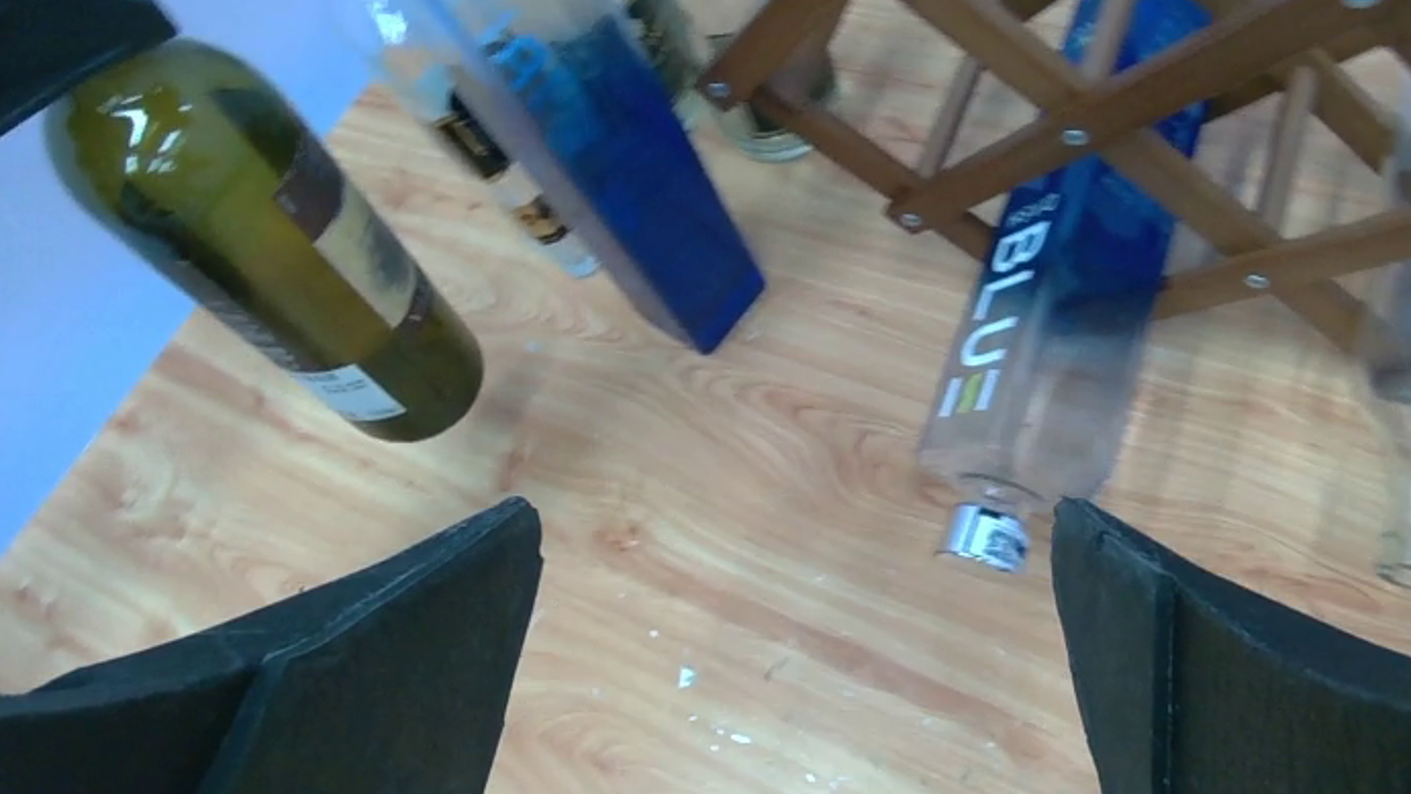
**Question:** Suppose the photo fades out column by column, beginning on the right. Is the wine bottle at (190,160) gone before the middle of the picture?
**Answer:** No

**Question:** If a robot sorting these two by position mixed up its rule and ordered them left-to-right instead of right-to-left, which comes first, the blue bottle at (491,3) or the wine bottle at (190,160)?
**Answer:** The wine bottle

